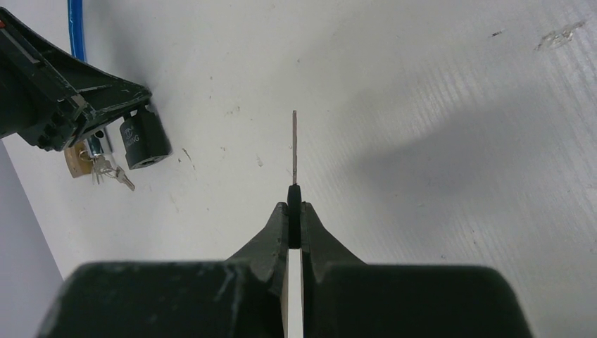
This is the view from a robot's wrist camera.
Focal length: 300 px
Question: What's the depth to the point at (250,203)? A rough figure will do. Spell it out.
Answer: Two hundred seventy millimetres.

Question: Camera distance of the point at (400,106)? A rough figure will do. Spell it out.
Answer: One hundred seventy-nine millimetres.

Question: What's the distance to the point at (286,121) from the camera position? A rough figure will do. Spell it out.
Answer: Two hundred twenty-seven millimetres.

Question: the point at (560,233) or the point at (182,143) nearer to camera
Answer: The point at (560,233).

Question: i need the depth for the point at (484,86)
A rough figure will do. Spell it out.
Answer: One hundred fifty-three millimetres.

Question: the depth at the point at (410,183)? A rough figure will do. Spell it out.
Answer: One hundred eighty-six millimetres.

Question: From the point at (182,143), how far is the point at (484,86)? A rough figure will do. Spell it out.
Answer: Two hundred sixty-one millimetres.

